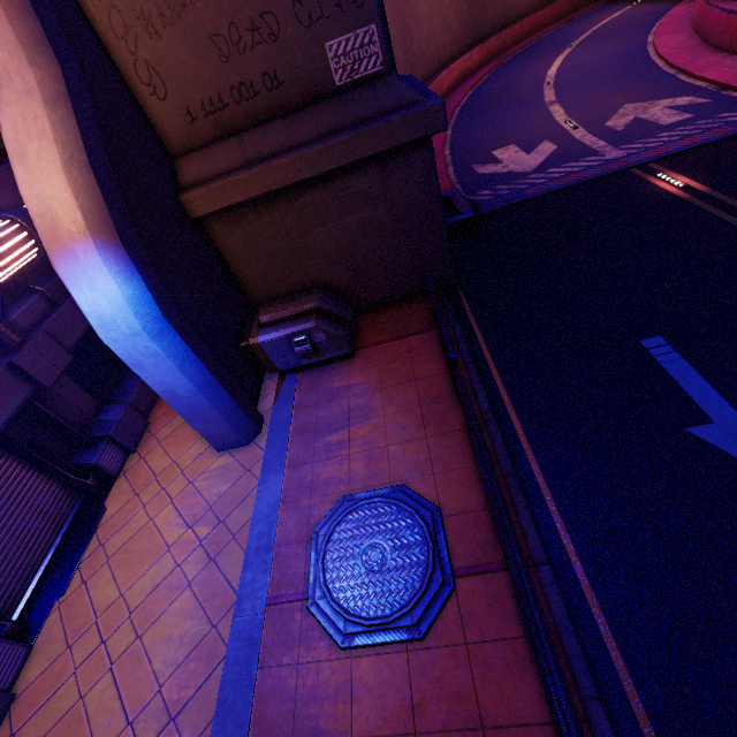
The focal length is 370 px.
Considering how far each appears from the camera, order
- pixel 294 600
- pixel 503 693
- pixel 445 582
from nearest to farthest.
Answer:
pixel 503 693 → pixel 445 582 → pixel 294 600

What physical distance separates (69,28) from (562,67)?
2605cm

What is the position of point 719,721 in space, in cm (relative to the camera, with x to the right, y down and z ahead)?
(329, 331, 346)

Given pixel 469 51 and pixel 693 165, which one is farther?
pixel 469 51

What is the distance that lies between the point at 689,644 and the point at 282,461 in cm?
595

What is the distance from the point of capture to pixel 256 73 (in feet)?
21.5

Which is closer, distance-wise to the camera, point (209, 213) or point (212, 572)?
point (212, 572)

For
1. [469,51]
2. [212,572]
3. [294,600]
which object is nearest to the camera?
[294,600]

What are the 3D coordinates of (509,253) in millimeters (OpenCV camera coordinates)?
(3774, -3066, 9859)

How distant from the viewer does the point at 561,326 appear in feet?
24.6

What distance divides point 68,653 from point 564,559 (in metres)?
7.33

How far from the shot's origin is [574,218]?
10.1 metres

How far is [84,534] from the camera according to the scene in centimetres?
708

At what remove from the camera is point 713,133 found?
11.0 metres

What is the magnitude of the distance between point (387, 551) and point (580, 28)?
40159mm

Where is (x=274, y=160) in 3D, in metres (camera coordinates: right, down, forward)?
(-1.77, -3.92, 6.94)

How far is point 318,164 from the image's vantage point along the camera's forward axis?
6.95m

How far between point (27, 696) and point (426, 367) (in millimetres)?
8042

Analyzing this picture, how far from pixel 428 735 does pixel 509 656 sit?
114 centimetres

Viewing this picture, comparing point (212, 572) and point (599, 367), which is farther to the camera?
point (599, 367)

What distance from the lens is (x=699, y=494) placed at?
188 inches

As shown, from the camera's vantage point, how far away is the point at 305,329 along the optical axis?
770 centimetres

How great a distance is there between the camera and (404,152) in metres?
7.14
